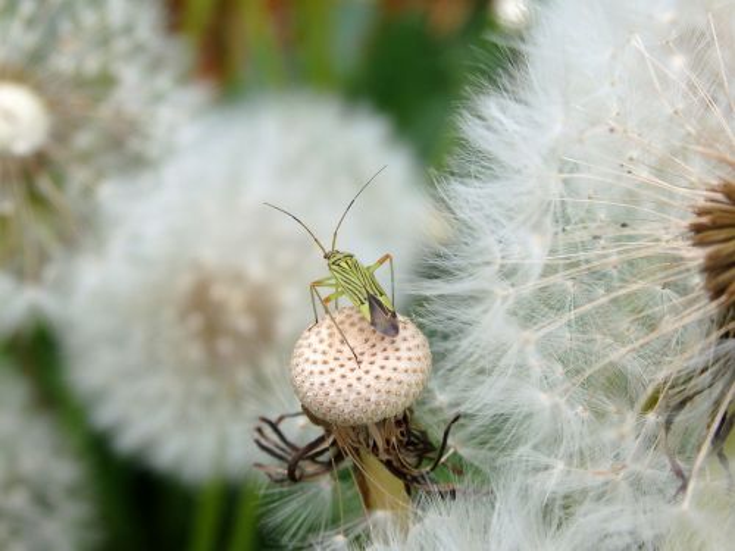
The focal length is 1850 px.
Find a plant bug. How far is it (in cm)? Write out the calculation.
Position in the image: (353, 279)
Edge pixels: (269, 203), (385, 335)
Apparent size = √((385 − 269)² + (335 − 203)²) = 176 px
True size ≈ 1.3 cm
Depth = focal length × true size ÷ apparent size = 1850 × 1.3 ÷ 176 = 13.7 cm
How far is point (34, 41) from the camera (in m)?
0.211
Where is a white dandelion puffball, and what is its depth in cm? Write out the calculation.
Position in the image: (227, 275)
Edge pixels: (106, 431), (350, 107)
Apparent size = √((350 − 106)² + (431 − 107)²) = 406 px
True size ≈ 4.6 cm
Depth = focal length × true size ÷ apparent size = 1850 × 4.6 ÷ 406 = 21.0 cm
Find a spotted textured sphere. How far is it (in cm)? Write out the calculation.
Position in the image: (363, 378)
Edge pixels: (291, 373), (429, 365)
Apparent size = √((429 − 291)² + (373 − 365)²) = 138 px
True size ≈ 1.0 cm
Depth = focal length × true size ÷ apparent size = 1850 × 1.0 ÷ 138 = 13.4 cm
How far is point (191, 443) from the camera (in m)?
0.209
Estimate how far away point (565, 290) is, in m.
0.145
